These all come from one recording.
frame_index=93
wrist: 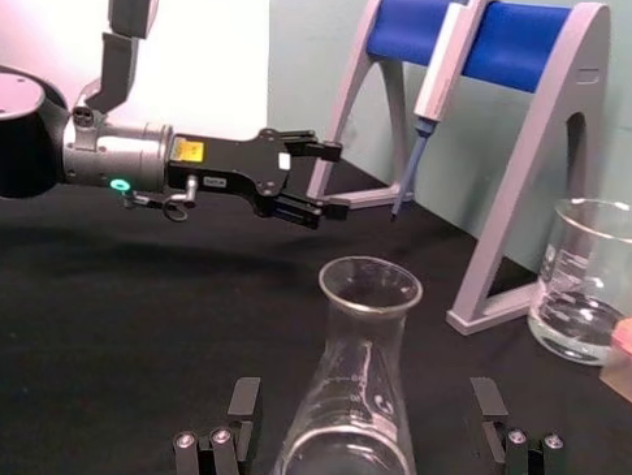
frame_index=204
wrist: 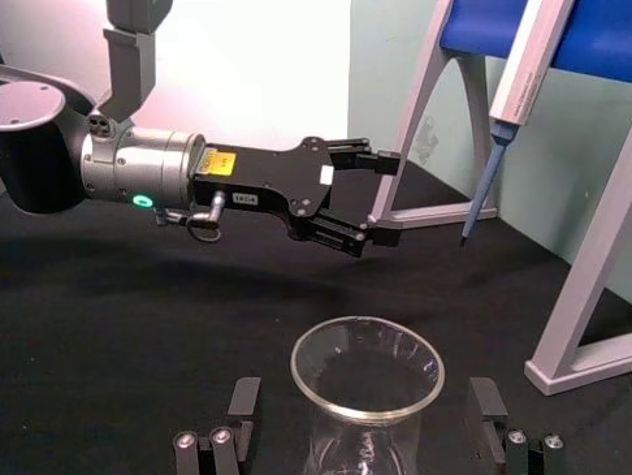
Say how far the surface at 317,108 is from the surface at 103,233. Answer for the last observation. 63.6 centimeters
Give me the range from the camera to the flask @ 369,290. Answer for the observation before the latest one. 23.7 centimeters
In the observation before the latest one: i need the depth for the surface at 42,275 49.3 centimeters
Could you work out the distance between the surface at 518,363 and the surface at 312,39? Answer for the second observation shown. 84.0 centimeters
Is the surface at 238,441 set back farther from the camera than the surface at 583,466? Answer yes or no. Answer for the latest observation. No
